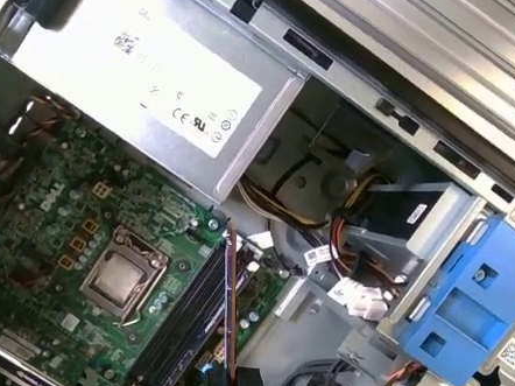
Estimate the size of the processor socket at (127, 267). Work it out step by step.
Actual size ≈ 6.7 cm
Edges: (101, 308), (145, 242)
Size in the image = √((145 - 101)² + (308 - 242)²) = 79 px
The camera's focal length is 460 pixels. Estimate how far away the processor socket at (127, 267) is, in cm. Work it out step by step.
Depth = focal length × actual size / size in the image = 460 × 6.7 / 79 = 39.0 cm
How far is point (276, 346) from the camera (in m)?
0.412
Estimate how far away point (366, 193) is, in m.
0.346
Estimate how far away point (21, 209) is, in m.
0.381
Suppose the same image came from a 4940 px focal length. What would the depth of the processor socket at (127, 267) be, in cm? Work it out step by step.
Depth = focal length × actual size / size in the image = 4940 × 6.7 / 79 = 419.0 cm
